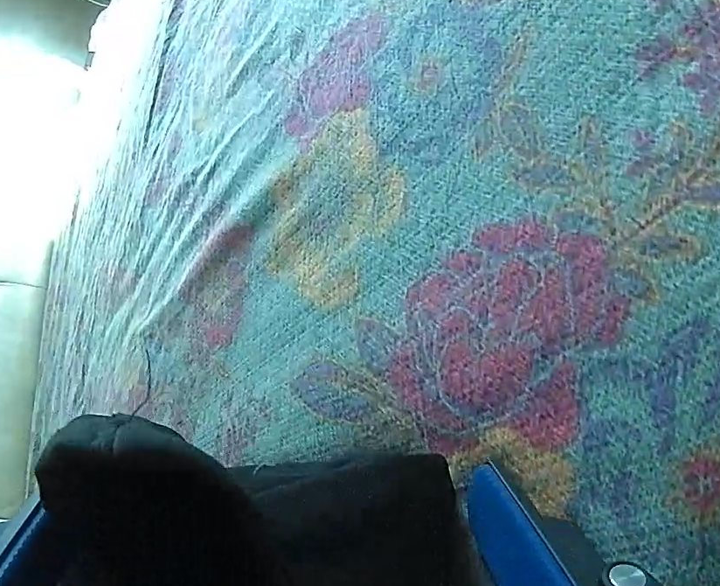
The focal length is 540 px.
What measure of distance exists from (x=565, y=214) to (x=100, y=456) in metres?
0.116

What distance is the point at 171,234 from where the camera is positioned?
0.398 metres

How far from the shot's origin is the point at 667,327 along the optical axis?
0.099 metres

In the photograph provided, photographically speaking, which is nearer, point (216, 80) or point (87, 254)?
point (216, 80)

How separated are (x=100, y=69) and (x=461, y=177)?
1718 millimetres

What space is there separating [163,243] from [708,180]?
15.67 inches

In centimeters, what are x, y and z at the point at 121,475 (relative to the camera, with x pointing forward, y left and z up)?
(8.8, 4.3, -3.3)

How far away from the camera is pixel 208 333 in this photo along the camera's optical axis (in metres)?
0.299

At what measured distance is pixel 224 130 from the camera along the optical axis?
1.128ft

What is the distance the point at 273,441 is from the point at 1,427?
124.0cm

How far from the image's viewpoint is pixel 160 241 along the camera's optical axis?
42.3cm

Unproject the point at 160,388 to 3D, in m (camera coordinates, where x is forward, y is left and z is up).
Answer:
(0.356, 0.139, -0.067)

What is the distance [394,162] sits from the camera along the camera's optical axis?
18.7 cm

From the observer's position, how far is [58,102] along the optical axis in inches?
65.56

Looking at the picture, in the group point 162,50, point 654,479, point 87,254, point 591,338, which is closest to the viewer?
point 654,479

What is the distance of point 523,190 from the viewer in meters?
0.138

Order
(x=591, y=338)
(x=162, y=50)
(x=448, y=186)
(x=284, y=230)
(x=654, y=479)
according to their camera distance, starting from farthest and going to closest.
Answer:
(x=162, y=50), (x=284, y=230), (x=448, y=186), (x=591, y=338), (x=654, y=479)

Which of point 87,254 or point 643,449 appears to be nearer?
point 643,449

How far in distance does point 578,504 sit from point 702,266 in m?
0.057

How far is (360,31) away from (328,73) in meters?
0.027

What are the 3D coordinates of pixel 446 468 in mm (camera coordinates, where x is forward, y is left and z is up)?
(133, -23, -45)

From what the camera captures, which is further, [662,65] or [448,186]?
[448,186]

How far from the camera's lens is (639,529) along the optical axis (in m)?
0.093
